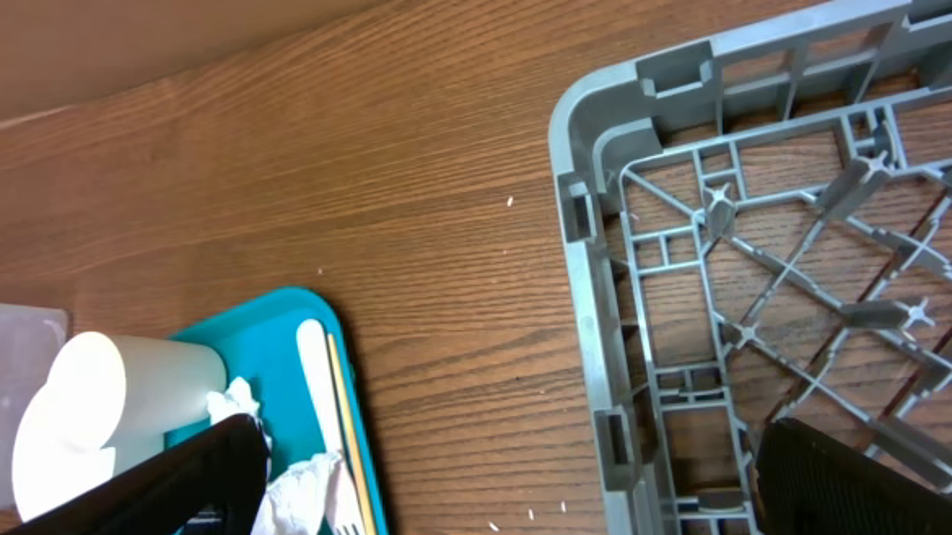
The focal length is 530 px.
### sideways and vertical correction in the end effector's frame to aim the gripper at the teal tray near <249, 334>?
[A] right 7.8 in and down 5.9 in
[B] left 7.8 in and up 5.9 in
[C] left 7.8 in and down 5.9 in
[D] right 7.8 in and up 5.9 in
[C]

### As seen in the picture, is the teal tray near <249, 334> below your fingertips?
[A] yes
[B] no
[B]

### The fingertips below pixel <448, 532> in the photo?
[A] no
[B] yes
[A]

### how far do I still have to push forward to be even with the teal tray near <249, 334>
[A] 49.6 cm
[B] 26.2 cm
[B]

